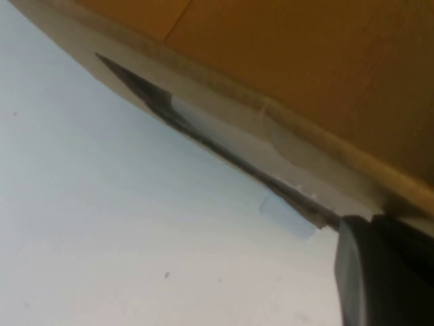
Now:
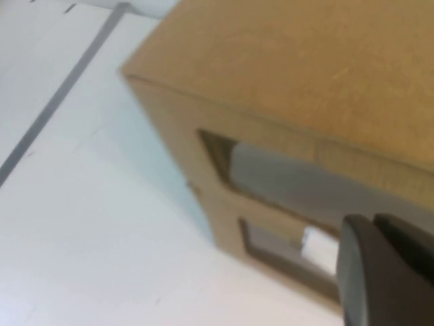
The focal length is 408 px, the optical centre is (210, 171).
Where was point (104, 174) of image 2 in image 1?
out of view
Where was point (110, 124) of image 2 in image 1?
out of view
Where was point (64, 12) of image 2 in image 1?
out of view
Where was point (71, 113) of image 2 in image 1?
out of view
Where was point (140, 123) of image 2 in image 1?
out of view
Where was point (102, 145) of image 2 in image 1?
out of view
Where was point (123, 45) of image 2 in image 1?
out of view
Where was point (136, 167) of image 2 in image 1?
out of view
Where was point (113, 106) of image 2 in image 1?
out of view
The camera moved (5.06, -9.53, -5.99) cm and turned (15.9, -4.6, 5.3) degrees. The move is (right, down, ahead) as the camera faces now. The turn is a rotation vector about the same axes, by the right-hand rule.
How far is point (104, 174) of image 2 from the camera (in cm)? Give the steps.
Same point in image 1: out of view, so can't triangulate
Depth ≈ 63.6 cm
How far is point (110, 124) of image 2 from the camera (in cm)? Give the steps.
Same point in image 1: out of view, so can't triangulate
Depth ≈ 70.1 cm
